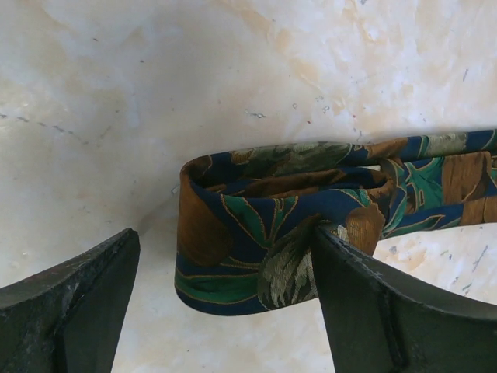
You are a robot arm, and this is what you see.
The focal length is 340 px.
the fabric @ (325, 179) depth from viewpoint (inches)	6.6
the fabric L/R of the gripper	right
